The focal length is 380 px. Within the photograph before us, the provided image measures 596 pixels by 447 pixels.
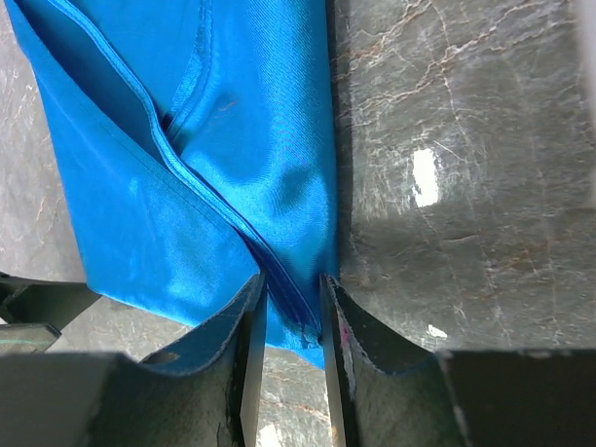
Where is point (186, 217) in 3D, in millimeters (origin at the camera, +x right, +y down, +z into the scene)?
(-55, -3, 187)

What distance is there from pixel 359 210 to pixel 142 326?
21.7 centimetres

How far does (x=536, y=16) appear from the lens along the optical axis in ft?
0.321

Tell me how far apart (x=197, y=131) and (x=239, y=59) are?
0.148 ft

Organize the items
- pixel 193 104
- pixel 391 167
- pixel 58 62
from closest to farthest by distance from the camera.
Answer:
pixel 391 167
pixel 193 104
pixel 58 62

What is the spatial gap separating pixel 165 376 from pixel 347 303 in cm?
7.3

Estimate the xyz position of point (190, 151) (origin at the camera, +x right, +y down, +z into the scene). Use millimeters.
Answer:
(-50, -34, 179)

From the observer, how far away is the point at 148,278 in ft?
0.720

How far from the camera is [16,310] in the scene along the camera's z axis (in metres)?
0.308

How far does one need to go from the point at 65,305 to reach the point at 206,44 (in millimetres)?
256

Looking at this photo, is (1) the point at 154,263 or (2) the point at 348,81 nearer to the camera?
(2) the point at 348,81

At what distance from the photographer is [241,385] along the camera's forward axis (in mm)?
86

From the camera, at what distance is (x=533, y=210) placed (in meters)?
0.109

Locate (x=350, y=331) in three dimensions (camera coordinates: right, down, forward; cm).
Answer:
(1.2, 2.5, 8.9)

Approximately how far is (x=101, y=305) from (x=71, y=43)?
20.8cm

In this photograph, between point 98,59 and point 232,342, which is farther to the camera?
point 98,59

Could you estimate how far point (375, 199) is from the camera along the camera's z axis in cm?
13.9

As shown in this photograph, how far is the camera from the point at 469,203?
4.68 inches

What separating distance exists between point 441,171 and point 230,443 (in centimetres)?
9.7

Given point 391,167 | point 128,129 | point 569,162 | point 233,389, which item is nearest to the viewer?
point 233,389

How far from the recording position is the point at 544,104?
0.332 ft

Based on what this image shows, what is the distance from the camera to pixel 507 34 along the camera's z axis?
0.337 ft

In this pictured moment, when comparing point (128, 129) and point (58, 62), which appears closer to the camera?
point (128, 129)
